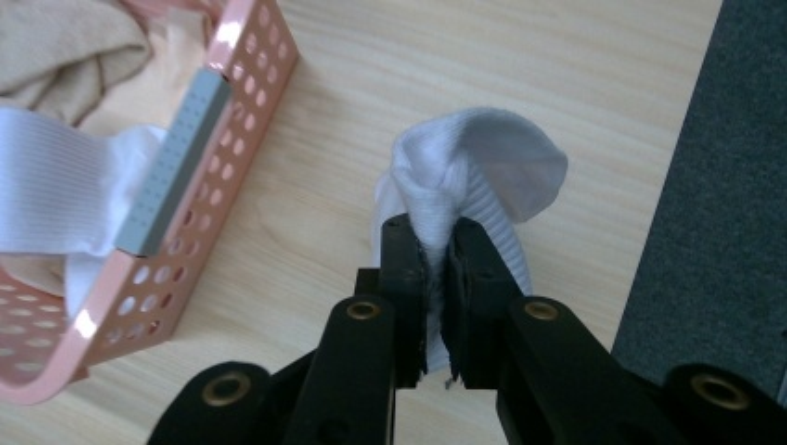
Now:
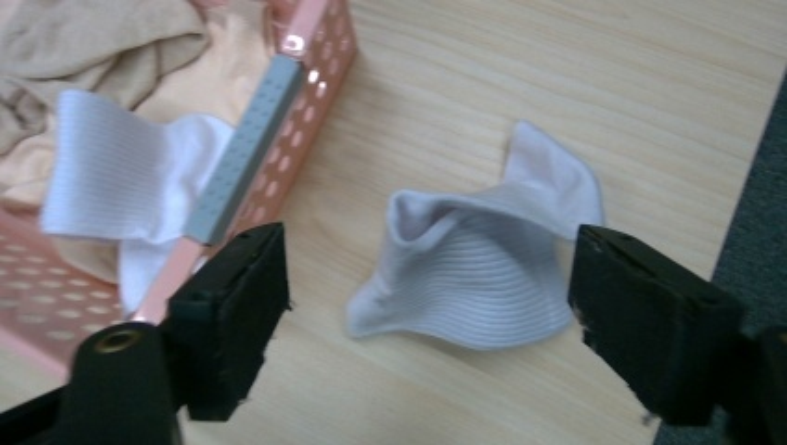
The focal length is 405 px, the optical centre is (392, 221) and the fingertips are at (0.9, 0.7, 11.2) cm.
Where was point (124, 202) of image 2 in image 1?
[65, 217]
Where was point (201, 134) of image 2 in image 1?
[146, 145]
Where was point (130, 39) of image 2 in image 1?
[69, 54]
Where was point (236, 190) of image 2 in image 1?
[165, 202]
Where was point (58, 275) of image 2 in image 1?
[4, 292]
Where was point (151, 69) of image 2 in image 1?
[93, 82]
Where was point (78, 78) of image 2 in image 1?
[19, 95]
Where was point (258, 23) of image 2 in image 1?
[198, 33]
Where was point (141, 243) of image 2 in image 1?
[87, 256]
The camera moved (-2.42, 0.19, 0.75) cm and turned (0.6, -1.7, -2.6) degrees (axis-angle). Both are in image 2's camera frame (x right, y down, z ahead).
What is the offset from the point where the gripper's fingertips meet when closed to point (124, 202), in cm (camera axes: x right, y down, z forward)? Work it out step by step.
Same point in image 1: (65, 217)
Lens distortion: small
Corrected for the turn = (65, 217) rotated by (-0.6, 1.7, 2.6) degrees = (85, 207)
Disparity in x = 85 - 124 = -39 px
Pixels from centre = 85 - 392 = -307 px
Depth = (focal length * move right - pixels from centre * move ahead) / disparity = (405 * (-2.42) - (-307) * 0.75) / (-39) = (-980.1 - (-230.25)) / (-39) = -749.85 / (-39) = 19.2 cm
Right of the camera: about -12.9 cm
Down from the camera: about -0.9 cm
Offset = (right, down, depth) - fingertips = (-12.9, -0.9, 19.2) - (0.9, 0.7, 11.2) = (-13.8, -1.6, 8.0) cm
Between the fingers? no
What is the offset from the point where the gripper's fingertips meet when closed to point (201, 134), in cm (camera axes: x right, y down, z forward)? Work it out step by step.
Same point in image 1: (146, 145)
Lens distortion: small
Corrected for the turn = (146, 145) rotated by (-0.6, 1.7, 2.6) degrees = (166, 140)
Disparity in x = 166 - 201 = -35 px
Pixels from centre = 166 - 392 = -226 px
Depth = (focal length * move right - pixels from centre * move ahead) / disparity = (405 * (-2.42) - (-226) * 0.75) / (-35) = (-980.1 - (-169.5)) / (-35) = -810.6 / (-35) = 23.2 cm
Right of the camera = (x - centre x) * depth / focal length = (201 - 392) * 23.2 / 405 = -10.9 cm
Down from the camera = (y - centre y) * depth / focal length = (134 - 221) * 23.2 / 405 = -5.0 cm
Offset = (right, down, depth) - fingertips = (-10.9, -5.0, 23.2) - (0.9, 0.7, 11.2) = (-11.8, -5.7, 12.0) cm
Between the fingers? no
